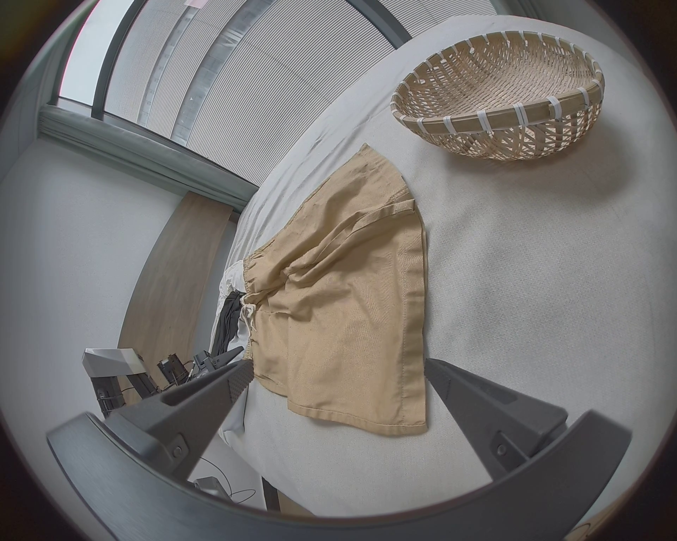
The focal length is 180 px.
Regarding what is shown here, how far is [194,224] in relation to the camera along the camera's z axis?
3.382 feet

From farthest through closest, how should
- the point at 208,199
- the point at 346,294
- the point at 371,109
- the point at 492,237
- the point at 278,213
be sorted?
the point at 208,199 > the point at 278,213 > the point at 371,109 > the point at 346,294 > the point at 492,237

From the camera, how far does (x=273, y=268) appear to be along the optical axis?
35.3 cm

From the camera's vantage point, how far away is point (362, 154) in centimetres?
33.3

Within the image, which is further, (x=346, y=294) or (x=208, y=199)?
(x=208, y=199)

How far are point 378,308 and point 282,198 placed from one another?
0.55m

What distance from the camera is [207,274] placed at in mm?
968

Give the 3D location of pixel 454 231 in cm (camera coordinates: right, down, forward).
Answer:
(11.5, -3.9, 16.0)

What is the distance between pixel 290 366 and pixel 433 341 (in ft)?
0.67

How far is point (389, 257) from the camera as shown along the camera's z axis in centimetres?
21.1

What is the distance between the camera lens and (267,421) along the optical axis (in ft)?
0.93

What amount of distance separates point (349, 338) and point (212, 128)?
147.5 centimetres

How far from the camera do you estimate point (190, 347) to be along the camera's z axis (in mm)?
738

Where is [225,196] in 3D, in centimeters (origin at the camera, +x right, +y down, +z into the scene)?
(-84.2, -55.8, 118.4)

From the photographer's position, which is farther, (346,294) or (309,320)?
(309,320)

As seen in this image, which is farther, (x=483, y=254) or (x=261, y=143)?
(x=261, y=143)

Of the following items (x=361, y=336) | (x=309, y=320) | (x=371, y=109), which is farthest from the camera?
(x=371, y=109)

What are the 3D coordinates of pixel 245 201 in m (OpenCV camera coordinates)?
(-0.708, -0.531, 1.267)

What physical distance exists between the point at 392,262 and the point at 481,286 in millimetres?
99

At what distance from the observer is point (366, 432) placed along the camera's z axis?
0.16 m

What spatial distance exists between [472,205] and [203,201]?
1578 mm

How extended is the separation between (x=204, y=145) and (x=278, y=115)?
57.5 centimetres

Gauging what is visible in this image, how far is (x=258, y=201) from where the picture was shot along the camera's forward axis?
978mm
